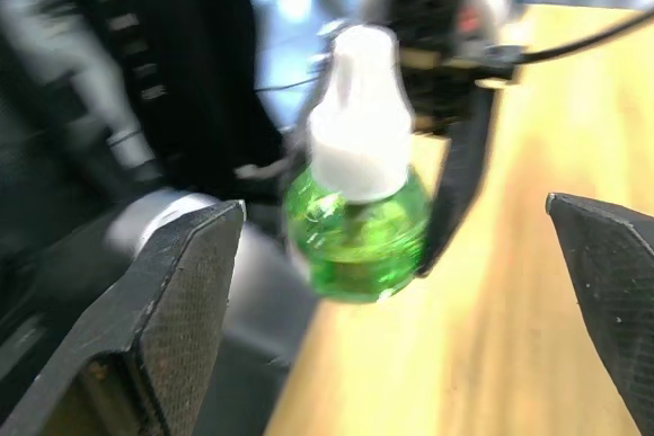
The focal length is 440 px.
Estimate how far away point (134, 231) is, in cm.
34.5
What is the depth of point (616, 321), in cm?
7.6
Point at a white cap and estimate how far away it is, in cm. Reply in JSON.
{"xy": [362, 121], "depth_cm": 10.2}
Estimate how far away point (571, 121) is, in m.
0.39
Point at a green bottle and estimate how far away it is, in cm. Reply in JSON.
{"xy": [356, 206], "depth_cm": 11.7}
